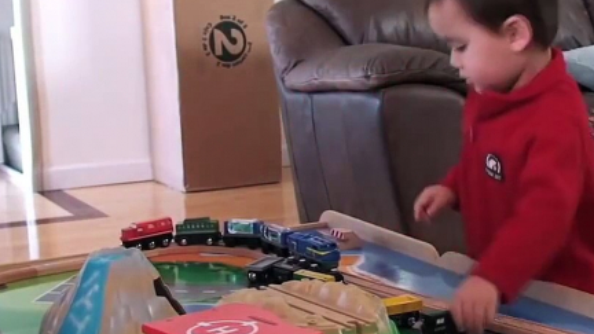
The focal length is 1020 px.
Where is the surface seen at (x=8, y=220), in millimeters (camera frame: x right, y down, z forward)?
(-980, 183, 3497)

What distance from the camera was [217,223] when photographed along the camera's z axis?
1486mm

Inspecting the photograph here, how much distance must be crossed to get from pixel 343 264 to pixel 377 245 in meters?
0.13

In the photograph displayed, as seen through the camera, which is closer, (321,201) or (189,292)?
(189,292)

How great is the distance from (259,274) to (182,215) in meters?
2.26

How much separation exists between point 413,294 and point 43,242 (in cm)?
214

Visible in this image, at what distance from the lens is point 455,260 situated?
1311 mm

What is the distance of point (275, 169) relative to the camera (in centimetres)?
407

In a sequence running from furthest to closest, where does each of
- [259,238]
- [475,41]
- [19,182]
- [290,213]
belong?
[19,182], [290,213], [259,238], [475,41]

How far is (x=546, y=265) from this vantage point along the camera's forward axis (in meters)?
1.19

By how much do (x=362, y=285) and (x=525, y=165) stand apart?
0.24 metres

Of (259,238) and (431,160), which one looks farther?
(431,160)

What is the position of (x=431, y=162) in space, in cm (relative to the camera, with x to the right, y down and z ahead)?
(32, -1, 241)

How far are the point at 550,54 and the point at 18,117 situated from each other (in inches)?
143

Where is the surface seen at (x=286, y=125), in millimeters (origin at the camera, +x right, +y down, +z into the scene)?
(-29, -116, 2883)

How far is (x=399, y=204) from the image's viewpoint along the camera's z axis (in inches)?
96.3

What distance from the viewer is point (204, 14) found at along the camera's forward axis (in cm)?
390

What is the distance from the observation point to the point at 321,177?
272 cm

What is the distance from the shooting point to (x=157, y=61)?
4094 millimetres

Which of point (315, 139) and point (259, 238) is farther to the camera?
point (315, 139)

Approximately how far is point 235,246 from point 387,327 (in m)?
0.56

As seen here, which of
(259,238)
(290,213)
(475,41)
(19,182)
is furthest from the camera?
(19,182)

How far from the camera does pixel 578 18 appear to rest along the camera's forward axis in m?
3.50
